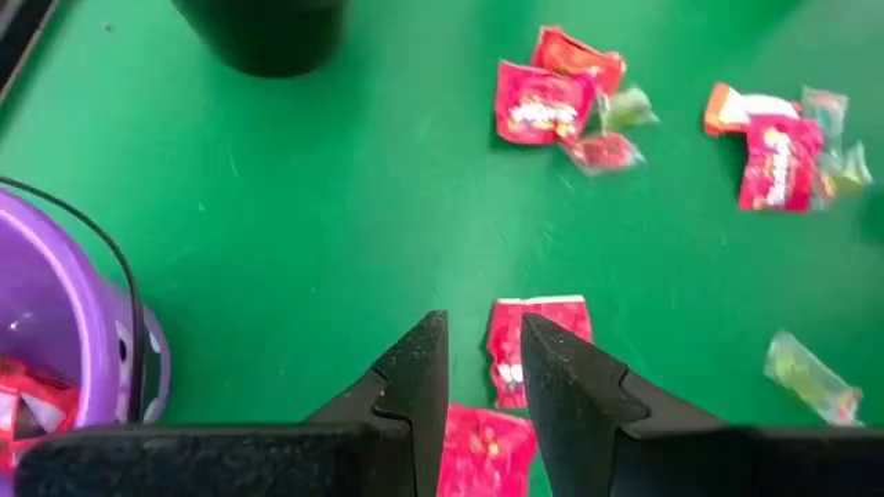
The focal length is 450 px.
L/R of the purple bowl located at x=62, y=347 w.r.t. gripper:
left
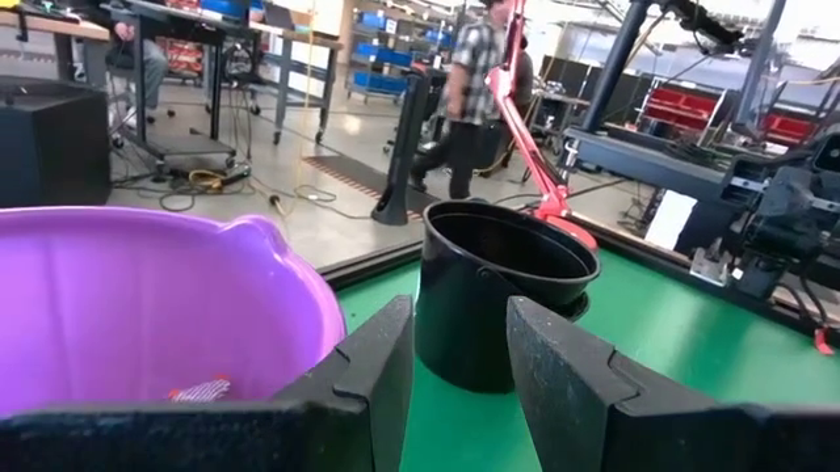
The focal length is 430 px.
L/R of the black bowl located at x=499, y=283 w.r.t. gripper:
right
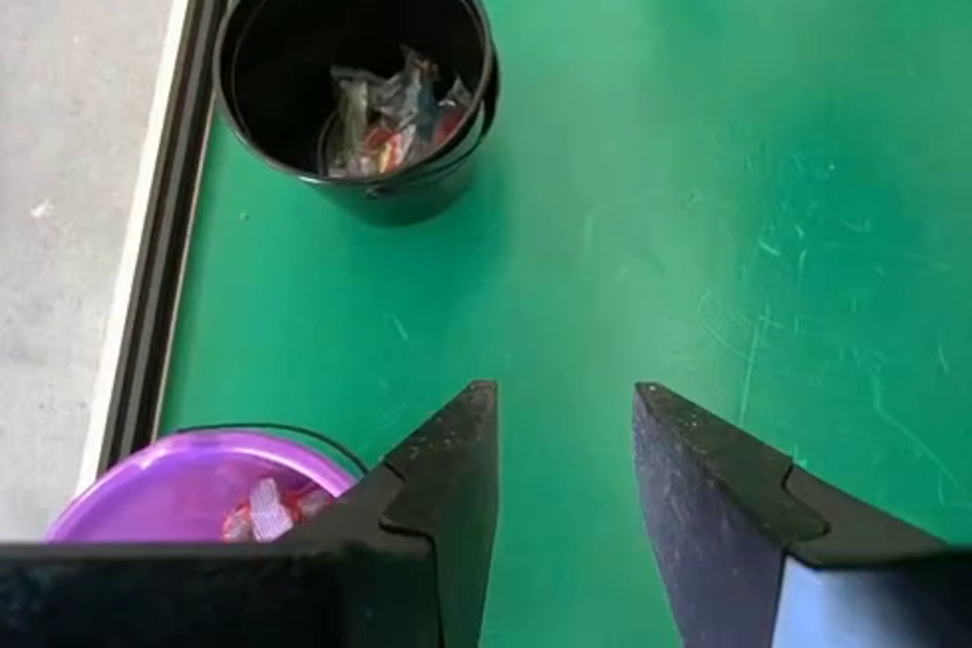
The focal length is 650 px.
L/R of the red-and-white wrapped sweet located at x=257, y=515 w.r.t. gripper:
left
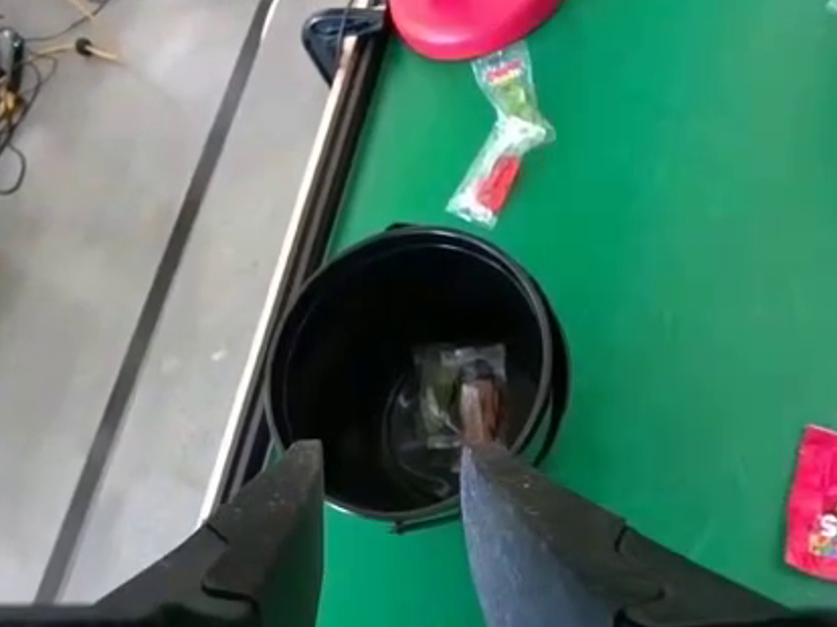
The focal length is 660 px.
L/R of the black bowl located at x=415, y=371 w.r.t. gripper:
right
